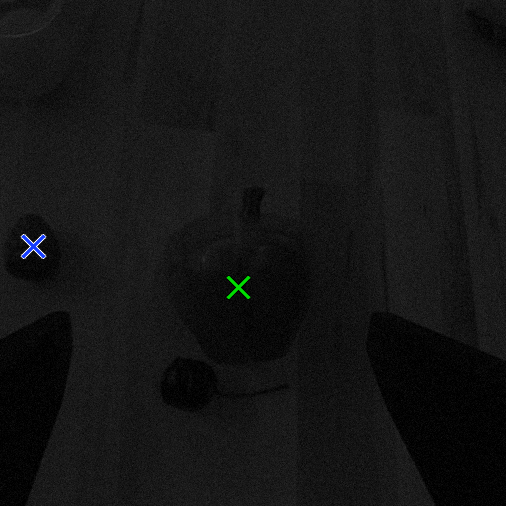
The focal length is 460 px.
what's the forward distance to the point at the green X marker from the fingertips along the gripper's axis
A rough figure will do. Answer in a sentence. That'd be 0.05m.
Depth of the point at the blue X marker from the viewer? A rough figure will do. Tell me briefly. 0.18m, roughly.
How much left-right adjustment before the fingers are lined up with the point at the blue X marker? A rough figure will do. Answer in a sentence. It comes to 0.07m left.
